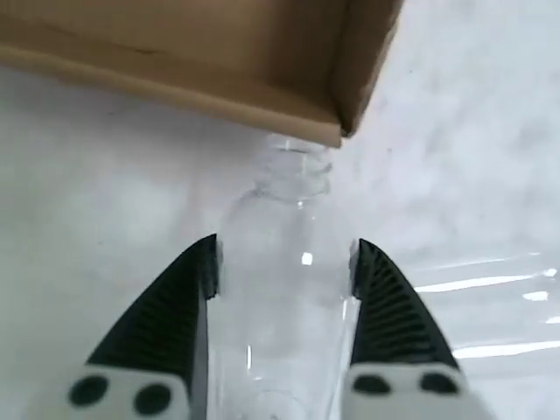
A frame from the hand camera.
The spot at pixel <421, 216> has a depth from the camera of 151 millimeters.
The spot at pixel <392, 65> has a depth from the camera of 134 millimeters.
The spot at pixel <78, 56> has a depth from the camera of 100 millimeters.
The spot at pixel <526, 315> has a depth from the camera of 163 millimeters.
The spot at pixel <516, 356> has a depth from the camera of 170 millimeters.
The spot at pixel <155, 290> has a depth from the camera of 106 millimeters.
